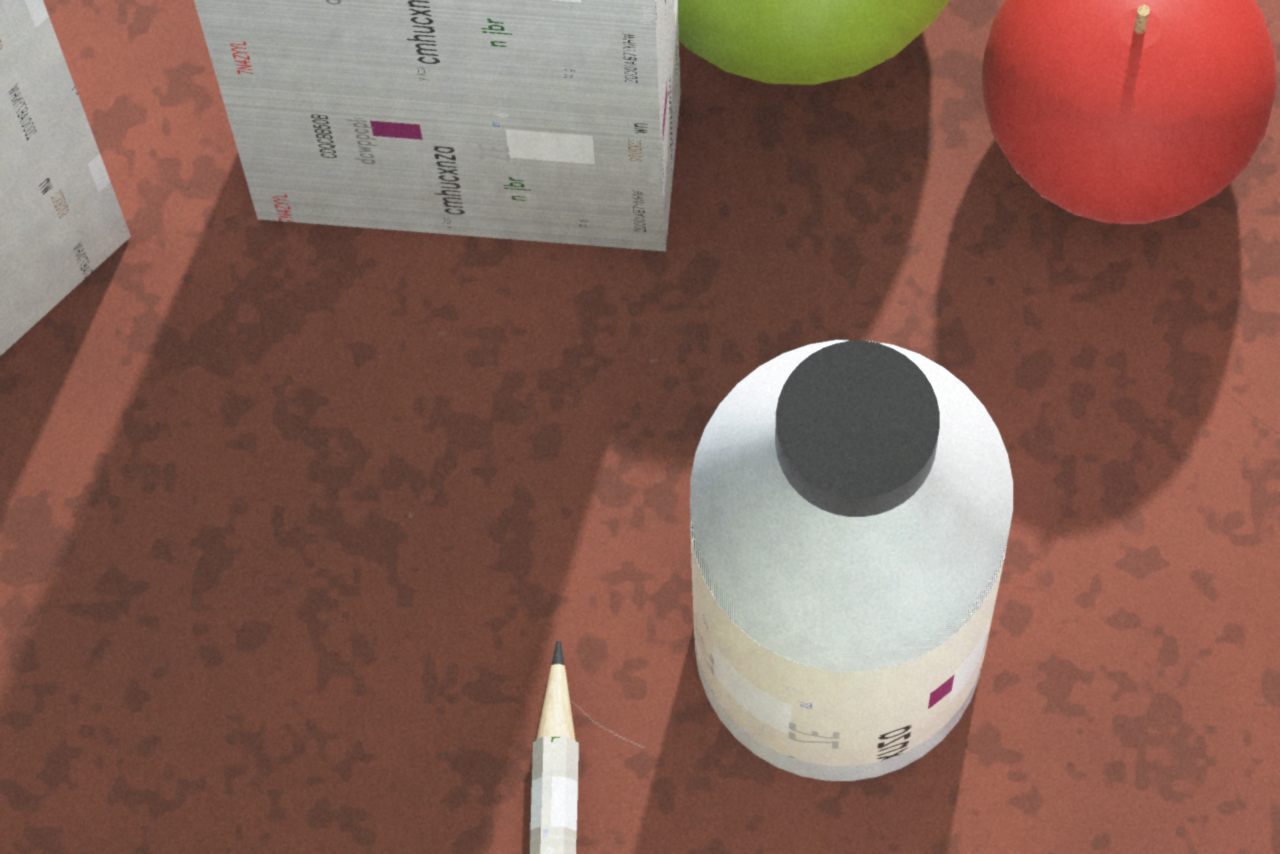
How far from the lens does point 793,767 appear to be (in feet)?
3.340

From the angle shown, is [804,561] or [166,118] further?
[166,118]

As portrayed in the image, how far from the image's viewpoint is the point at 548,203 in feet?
3.389

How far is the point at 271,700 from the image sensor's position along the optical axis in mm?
1030

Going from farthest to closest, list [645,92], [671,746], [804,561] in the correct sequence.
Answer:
1. [671,746]
2. [645,92]
3. [804,561]

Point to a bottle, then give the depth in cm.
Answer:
(846, 556), 89.5 cm

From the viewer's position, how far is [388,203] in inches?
41.04

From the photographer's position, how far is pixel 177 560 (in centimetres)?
104.0

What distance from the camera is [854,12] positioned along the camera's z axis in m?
1.014

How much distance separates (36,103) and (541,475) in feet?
0.490

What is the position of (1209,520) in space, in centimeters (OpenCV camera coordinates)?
(12.3, 2.0, 103.8)

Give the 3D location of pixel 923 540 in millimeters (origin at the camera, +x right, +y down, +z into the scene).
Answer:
(53, 21, 897)

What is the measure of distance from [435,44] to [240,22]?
0.127 feet

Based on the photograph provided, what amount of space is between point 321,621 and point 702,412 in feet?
0.310

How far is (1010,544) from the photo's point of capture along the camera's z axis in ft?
3.402

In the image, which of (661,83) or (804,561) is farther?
(661,83)

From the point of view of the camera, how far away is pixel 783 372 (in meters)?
0.917

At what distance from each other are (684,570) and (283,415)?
94 millimetres
